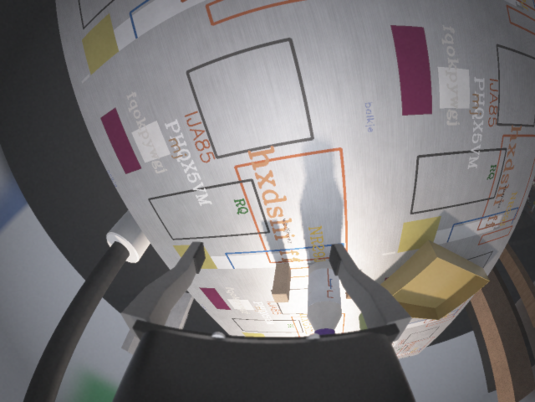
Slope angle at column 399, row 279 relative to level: 90 deg
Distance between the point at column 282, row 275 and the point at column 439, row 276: 0.331 metres
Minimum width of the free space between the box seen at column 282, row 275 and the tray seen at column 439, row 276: 0.174 metres
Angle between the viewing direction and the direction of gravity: 35 deg
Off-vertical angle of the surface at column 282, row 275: 0 deg
